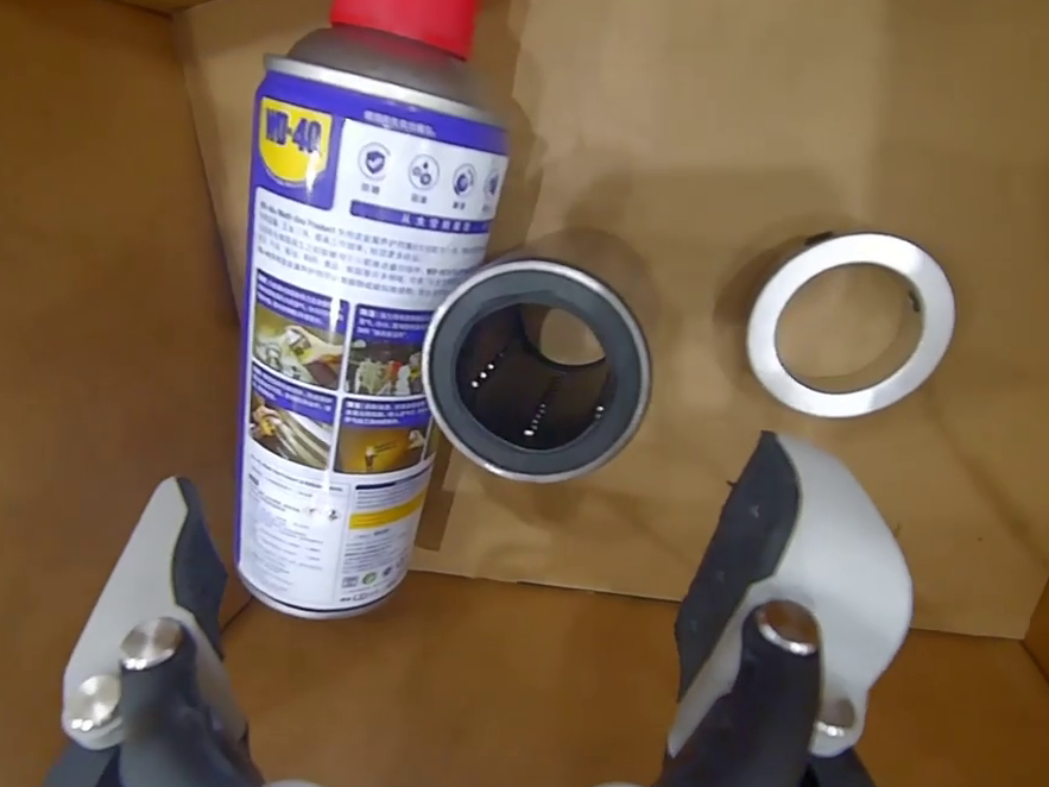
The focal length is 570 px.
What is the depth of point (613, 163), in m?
0.163
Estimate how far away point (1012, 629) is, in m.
0.182
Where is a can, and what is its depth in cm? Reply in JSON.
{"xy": [379, 164], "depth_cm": 12.3}
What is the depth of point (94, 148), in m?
0.164
